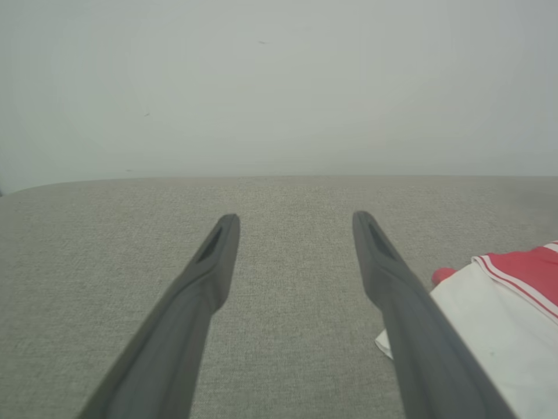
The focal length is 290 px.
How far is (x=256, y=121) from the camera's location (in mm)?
523

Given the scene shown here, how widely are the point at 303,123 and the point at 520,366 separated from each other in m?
0.460

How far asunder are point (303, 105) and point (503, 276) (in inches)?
15.95

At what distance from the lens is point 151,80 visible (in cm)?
48.8

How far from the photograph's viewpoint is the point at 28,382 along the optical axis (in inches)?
7.25

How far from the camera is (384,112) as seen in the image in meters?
0.510

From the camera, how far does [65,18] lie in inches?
17.25

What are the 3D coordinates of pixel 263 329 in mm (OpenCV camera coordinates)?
(-11, 85, 206)

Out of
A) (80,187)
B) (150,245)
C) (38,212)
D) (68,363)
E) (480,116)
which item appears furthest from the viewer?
(480,116)

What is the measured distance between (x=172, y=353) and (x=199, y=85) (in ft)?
1.648

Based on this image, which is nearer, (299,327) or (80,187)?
(299,327)

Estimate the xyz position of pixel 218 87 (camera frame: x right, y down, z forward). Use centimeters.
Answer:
(-10.4, -20.9, 49.2)

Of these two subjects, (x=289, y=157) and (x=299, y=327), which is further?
(x=289, y=157)

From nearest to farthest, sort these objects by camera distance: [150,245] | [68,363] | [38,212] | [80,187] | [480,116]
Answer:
[68,363] < [150,245] < [38,212] < [80,187] < [480,116]

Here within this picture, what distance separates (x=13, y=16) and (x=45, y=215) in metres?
0.343

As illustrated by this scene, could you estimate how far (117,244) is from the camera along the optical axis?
0.946 feet

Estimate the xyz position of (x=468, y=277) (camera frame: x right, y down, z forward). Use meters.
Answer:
(0.152, 0.055, 0.215)

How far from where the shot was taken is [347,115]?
1.686 feet

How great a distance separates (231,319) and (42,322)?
0.452 ft

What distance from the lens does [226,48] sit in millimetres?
459

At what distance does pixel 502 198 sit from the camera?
0.343m

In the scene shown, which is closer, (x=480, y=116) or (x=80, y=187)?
(x=80, y=187)

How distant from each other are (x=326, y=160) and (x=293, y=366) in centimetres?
43.7
